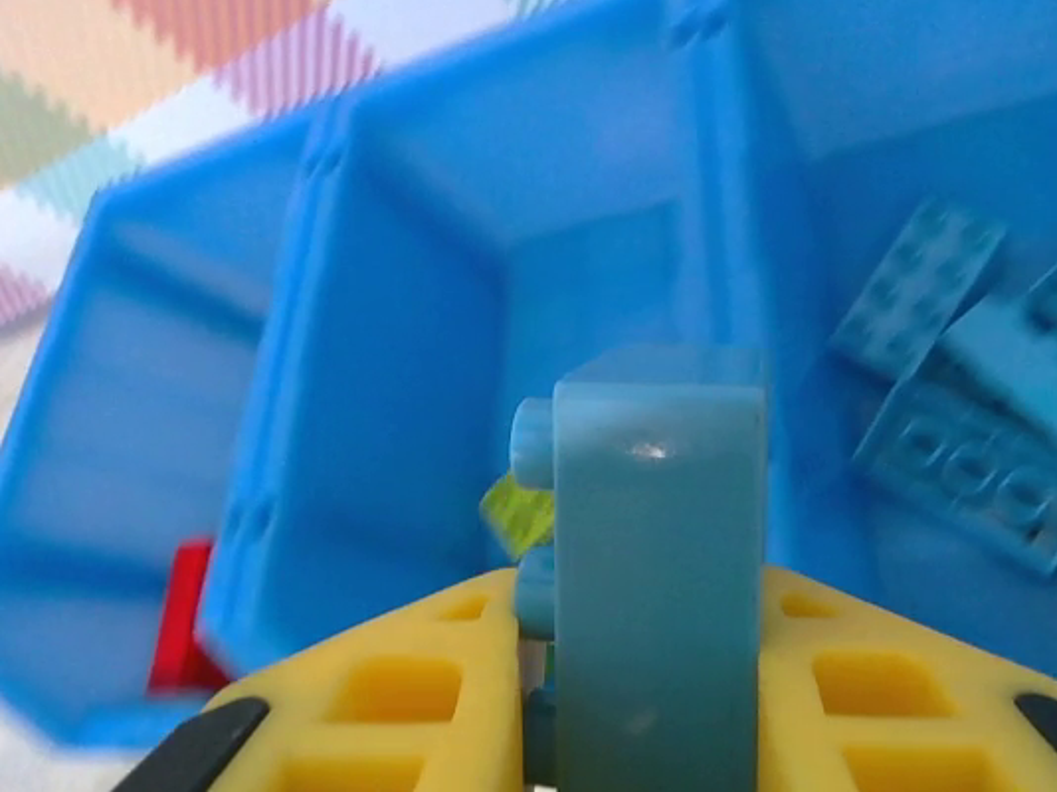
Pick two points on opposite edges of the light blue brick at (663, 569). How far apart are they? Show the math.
Physical size ≈ 1.8 cm
Edge pixels: (553, 569), (761, 569)
Apparent size = 761 - 553 = 208 px
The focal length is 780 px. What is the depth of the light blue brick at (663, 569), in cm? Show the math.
Depth = focal length * physical size / apparent size = 780 * 1.8 / 208 = 6.8 cm
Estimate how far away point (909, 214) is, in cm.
30.2
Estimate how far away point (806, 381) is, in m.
0.216
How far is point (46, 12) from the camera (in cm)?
40.1
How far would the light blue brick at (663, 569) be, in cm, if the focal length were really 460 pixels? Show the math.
Depth = focal length * physical size / apparent size = 460 * 1.8 / 208 = 4.0 cm
